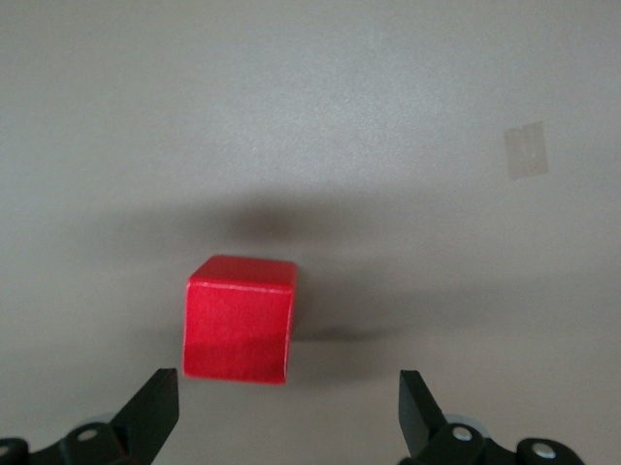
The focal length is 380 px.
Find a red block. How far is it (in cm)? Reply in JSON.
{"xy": [240, 297], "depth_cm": 17.5}
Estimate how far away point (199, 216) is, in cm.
21.2
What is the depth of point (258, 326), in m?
0.178
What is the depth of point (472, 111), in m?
0.208
